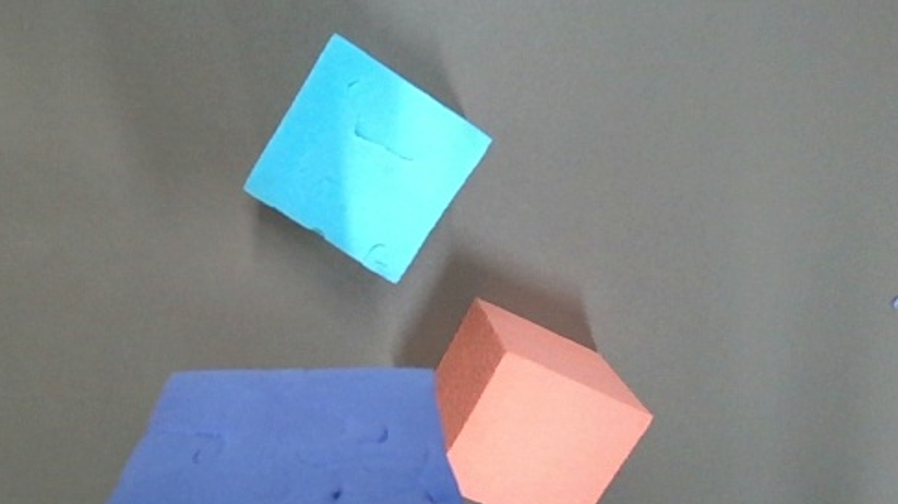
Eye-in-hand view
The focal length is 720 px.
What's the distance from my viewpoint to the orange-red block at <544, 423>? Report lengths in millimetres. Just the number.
259

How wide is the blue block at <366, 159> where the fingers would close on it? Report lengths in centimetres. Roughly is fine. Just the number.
6

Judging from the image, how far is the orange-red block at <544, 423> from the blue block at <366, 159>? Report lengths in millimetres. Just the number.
115

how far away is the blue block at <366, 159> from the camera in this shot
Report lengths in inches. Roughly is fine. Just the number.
9

